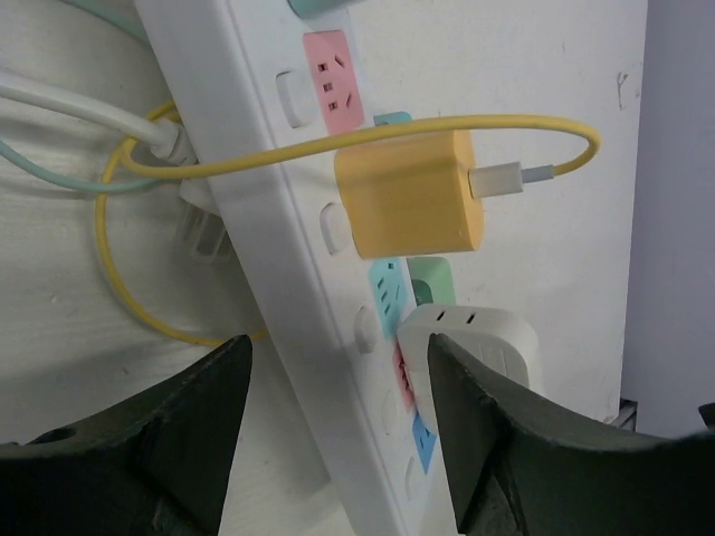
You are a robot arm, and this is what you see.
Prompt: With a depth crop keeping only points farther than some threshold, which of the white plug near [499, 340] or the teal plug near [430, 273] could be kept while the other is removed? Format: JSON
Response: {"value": "the teal plug"}

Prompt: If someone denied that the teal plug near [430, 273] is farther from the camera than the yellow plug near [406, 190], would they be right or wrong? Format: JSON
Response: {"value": "wrong"}

